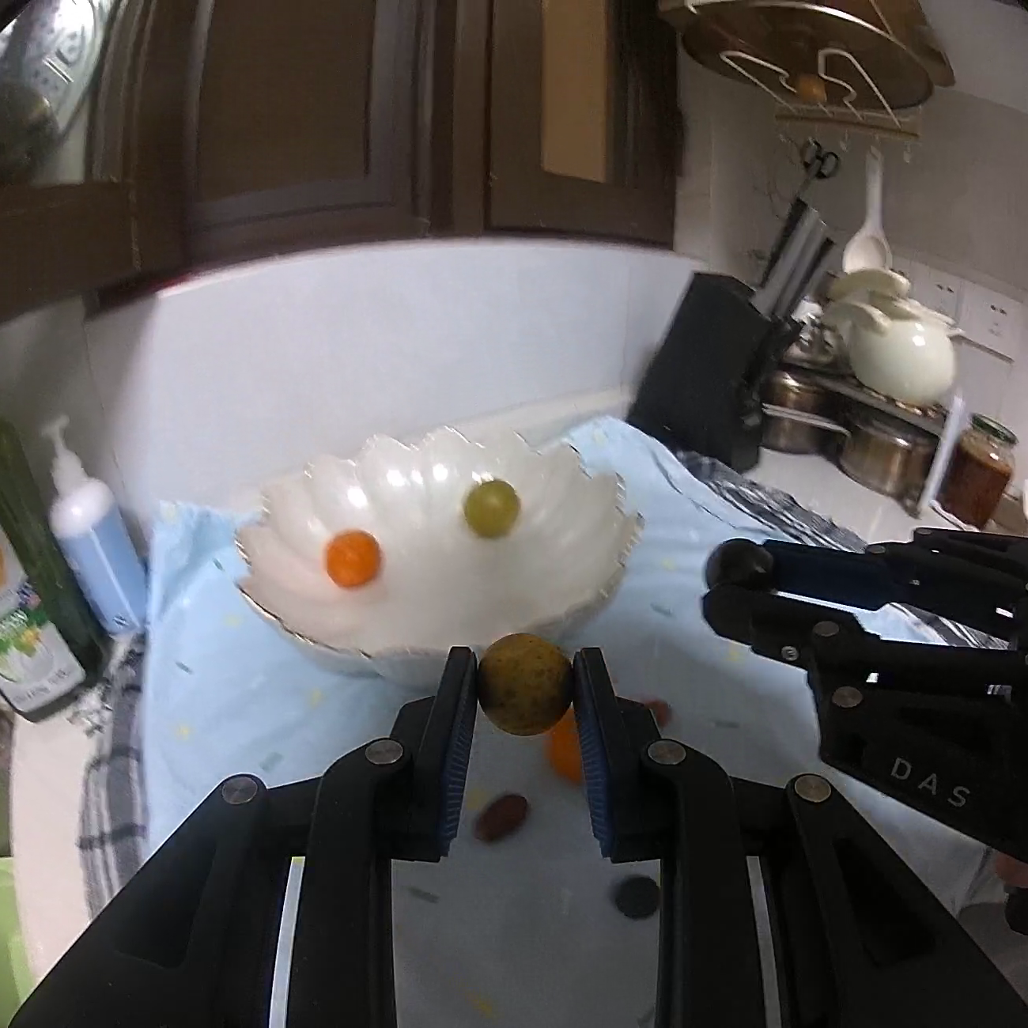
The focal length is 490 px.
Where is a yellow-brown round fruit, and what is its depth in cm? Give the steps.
Position in the image: (523, 672)
Edges: (524, 633), (524, 735)
Size in the image = 735 - 633 = 102 px
Physical size ~ 2.6 cm
Distance from the camera = focal length * physical size / size in the image = 490 * 2.6 / 102 = 12.5 cm
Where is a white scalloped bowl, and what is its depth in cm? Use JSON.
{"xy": [448, 587], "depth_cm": 35.9}
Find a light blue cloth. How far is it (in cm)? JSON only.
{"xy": [514, 929], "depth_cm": 16.6}
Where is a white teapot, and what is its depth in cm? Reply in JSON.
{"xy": [901, 341], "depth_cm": 40.5}
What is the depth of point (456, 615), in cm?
33.3
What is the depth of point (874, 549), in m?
0.137
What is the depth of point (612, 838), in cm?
6.6
